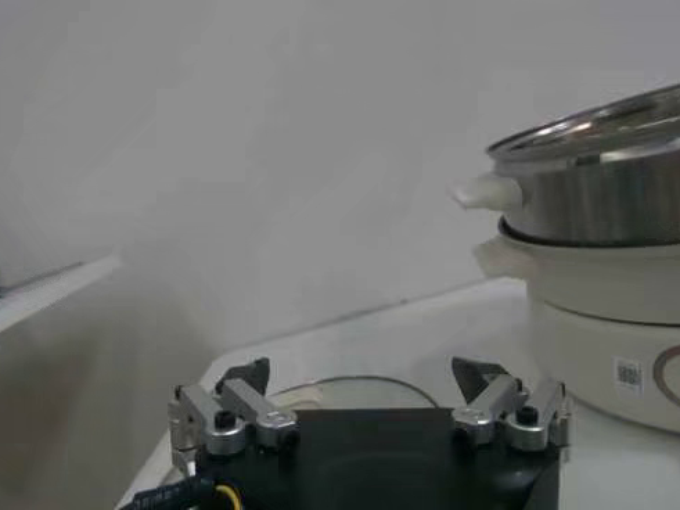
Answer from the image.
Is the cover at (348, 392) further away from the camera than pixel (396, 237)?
no
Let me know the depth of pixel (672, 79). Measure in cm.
63.9 cm from the camera.
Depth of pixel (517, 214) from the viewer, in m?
I'd say 0.366 m.
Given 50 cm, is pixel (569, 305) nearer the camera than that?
yes
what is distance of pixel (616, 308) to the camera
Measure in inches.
Maybe 12.1 in.
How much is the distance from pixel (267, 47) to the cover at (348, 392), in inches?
They're about 19.3 in apart.
